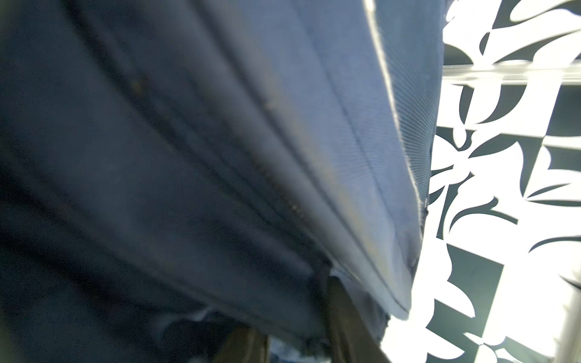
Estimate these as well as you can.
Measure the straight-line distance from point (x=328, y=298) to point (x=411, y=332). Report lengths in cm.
80.5
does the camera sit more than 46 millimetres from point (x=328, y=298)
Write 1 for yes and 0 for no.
1
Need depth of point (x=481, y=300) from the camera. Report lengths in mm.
568
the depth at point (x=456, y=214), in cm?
61.5
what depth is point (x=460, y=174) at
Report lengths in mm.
617
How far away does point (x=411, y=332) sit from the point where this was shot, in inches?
25.9
